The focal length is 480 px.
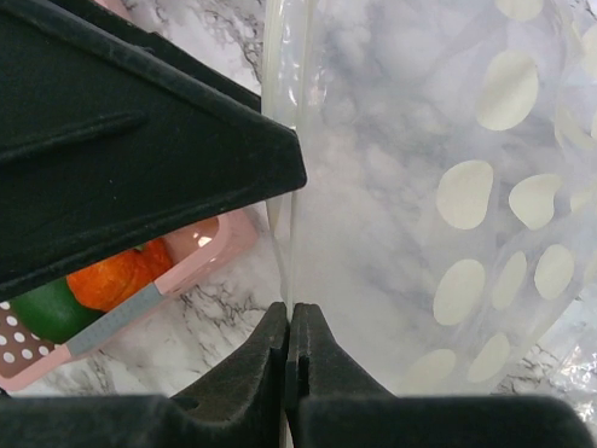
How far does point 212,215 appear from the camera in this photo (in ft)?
0.35

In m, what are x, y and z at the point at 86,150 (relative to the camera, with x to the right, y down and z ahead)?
(-0.042, -0.015, 0.096)

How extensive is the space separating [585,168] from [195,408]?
21.4cm

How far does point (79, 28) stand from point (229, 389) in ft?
0.23

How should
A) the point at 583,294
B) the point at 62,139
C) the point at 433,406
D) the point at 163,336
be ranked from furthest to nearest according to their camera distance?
1. the point at 163,336
2. the point at 583,294
3. the point at 62,139
4. the point at 433,406

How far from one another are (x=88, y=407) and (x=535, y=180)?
211 mm

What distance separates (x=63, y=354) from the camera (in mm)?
324

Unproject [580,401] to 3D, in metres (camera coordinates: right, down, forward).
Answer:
(0.192, 0.121, 0.308)

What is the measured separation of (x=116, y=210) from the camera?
102 mm

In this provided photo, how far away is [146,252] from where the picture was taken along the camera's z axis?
14.22 inches

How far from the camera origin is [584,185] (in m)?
0.21

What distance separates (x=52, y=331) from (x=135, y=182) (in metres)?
0.32

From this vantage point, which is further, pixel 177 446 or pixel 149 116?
pixel 149 116

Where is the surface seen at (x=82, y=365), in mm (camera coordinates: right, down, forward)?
(-189, 124, 415)

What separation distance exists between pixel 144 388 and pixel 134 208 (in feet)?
1.11

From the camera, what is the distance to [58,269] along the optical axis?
3.76 inches

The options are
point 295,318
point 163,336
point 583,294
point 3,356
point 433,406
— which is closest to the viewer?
point 433,406

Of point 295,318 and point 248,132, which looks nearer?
point 248,132

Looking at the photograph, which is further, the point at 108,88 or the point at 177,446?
the point at 108,88

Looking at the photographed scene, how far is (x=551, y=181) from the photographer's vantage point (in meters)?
0.21

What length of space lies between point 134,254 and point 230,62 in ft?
0.59

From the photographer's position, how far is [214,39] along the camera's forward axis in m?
0.42

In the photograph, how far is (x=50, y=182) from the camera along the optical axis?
3.81 inches
